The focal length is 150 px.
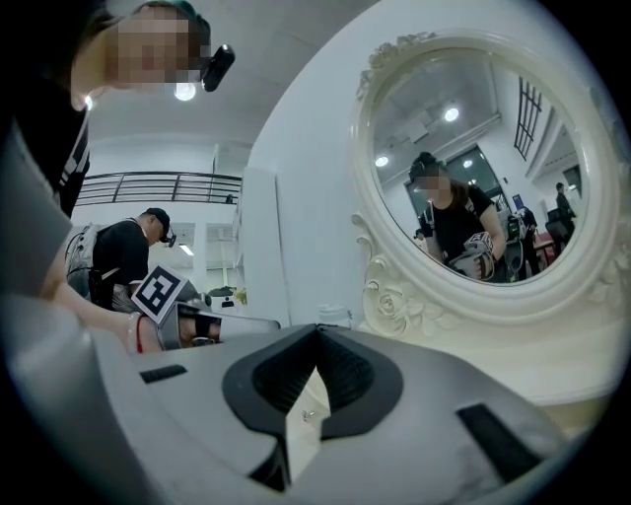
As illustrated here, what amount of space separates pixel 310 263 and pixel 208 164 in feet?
15.537

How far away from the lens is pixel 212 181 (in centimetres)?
308.4

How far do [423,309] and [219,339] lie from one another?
33.8cm

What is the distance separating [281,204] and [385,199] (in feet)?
2.673

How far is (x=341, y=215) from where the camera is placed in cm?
51.0

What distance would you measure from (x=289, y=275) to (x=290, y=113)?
1275mm

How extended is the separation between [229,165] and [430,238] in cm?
523.4

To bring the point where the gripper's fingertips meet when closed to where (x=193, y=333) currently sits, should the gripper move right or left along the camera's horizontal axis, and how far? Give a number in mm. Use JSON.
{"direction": "left", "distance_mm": 141}

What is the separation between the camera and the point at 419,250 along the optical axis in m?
0.257

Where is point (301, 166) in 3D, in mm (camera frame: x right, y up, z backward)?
(-82, 472, -773)

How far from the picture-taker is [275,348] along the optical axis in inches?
2.77

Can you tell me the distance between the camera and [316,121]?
0.632 metres

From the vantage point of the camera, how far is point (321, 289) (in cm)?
61.1

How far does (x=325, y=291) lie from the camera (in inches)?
23.08

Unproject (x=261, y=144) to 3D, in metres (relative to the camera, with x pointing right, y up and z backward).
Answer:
(-0.757, 1.479, -1.765)

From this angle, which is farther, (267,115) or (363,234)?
(267,115)

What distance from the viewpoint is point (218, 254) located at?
3.904 metres

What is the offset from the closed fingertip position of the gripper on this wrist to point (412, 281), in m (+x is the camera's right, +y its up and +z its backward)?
(0.196, -0.009, -0.150)

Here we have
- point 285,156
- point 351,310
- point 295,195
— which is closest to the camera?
point 351,310

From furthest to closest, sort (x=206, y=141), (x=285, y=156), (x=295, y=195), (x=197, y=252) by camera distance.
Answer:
(x=206, y=141) → (x=197, y=252) → (x=285, y=156) → (x=295, y=195)

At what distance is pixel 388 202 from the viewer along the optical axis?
1.080ft

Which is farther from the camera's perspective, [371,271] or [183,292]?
[371,271]

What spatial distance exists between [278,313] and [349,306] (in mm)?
617

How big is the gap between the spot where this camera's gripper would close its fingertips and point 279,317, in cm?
88.0

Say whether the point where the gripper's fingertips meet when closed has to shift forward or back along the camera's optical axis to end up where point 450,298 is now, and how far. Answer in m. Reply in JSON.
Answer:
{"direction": "forward", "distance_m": 0.085}

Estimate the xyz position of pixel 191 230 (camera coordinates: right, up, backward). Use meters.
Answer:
(-2.791, 0.440, -2.768)

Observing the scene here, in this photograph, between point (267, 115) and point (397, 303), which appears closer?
point (397, 303)
